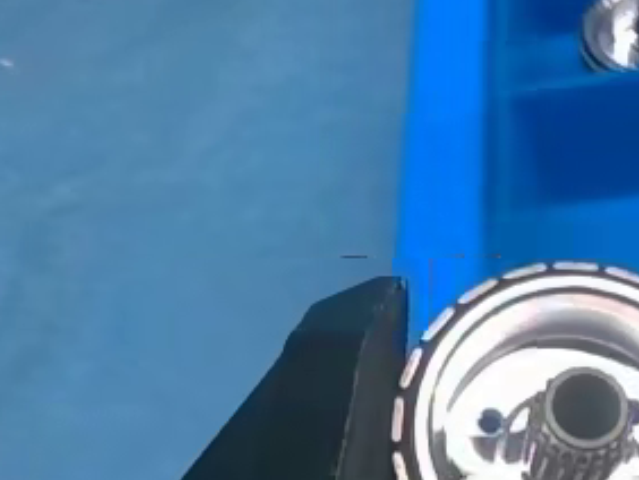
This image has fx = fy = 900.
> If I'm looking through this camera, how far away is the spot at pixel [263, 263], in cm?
~22.2 centimetres
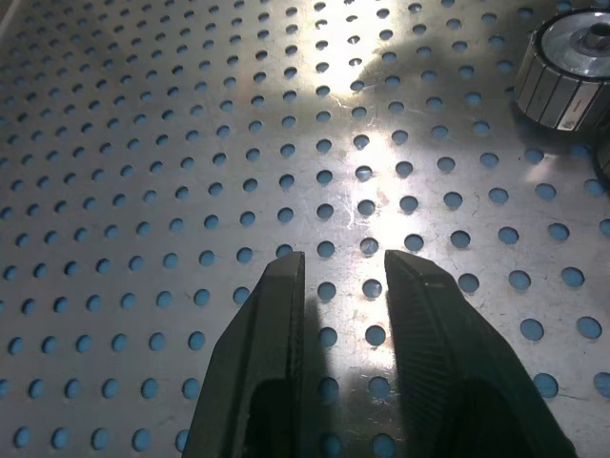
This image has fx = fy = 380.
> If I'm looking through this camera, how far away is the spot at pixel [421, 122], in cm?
~14.4 centimetres
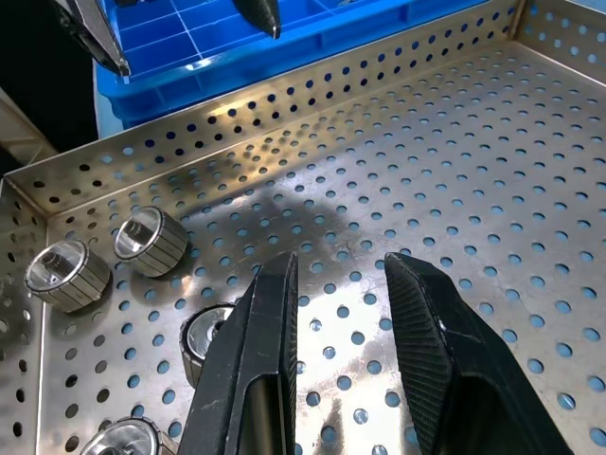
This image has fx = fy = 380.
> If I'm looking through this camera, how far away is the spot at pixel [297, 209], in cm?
~22.7 centimetres
